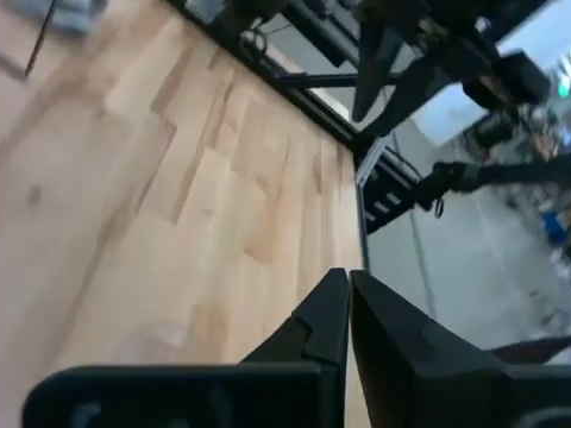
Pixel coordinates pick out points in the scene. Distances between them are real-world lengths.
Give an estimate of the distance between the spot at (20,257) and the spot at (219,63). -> distance from the spot at (20,257) to the spot at (219,63) is roughly 40.4 centimeters
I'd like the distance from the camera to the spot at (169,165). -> The distance between the lens and the spot at (169,165) is 43.6 centimeters.
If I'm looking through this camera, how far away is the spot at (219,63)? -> In this image, the depth of the spot at (219,63) is roughly 59.2 centimeters.
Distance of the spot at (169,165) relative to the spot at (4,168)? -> The vector from the spot at (4,168) to the spot at (169,165) has a length of 15.1 centimeters.
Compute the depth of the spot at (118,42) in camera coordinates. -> From the viewpoint of this photo, the spot at (118,42) is 46.9 centimeters away.
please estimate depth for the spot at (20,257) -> Along the camera's viewing axis, the spot at (20,257) is 29.9 centimeters out.
